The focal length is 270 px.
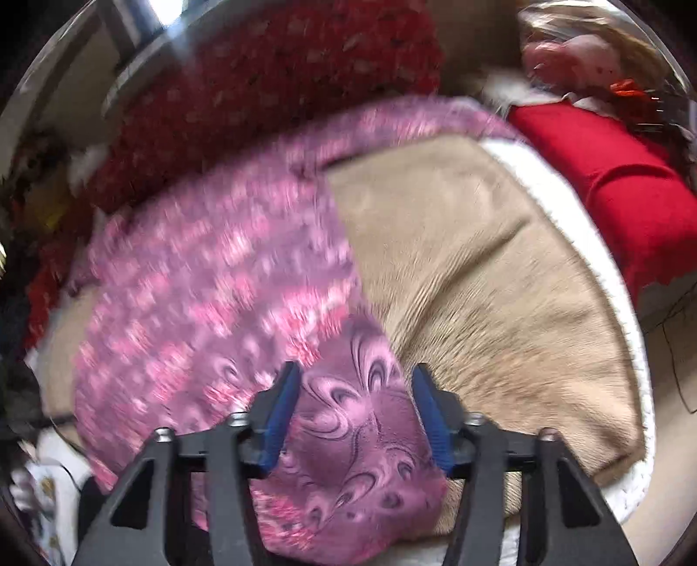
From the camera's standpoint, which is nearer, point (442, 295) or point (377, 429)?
point (377, 429)

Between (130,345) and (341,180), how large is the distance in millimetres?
272

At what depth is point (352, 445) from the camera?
0.125 meters

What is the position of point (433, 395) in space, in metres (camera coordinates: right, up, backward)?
(0.029, -0.036, -0.091)

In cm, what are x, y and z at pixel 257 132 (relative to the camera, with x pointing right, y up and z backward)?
(-20.3, 35.0, -46.2)

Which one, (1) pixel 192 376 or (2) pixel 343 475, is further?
(1) pixel 192 376

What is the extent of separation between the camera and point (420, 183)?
0.675 feet

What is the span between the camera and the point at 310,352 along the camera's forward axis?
0.514ft

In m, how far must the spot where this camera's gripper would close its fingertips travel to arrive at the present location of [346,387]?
0.018

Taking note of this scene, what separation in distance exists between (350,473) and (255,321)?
4.58 inches

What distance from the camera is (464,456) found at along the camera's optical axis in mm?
63

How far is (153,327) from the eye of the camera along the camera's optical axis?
20.7 cm

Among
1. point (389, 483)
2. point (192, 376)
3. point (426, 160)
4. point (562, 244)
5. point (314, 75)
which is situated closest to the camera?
point (389, 483)

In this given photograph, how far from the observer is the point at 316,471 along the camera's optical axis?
4.81 inches

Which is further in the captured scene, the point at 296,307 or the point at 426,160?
the point at 426,160

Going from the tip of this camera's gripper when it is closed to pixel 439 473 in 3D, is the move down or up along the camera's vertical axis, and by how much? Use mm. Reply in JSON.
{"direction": "down", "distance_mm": 49}

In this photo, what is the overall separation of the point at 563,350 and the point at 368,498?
129mm

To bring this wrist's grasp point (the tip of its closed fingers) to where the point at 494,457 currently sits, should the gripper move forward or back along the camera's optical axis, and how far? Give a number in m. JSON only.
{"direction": "back", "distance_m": 0.073}

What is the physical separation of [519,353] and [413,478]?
0.085 m

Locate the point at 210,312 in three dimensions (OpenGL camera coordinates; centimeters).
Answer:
(-11.5, -1.2, -19.4)

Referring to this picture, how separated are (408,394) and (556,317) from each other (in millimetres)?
97

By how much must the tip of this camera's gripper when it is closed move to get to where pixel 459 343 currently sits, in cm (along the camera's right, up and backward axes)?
(5.7, 1.2, -0.8)

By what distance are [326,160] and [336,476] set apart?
0.289m

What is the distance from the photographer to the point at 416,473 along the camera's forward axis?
0.108m

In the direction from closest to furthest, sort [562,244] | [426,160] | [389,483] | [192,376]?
[389,483]
[562,244]
[192,376]
[426,160]

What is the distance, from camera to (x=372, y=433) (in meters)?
0.125

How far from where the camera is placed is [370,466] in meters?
0.117
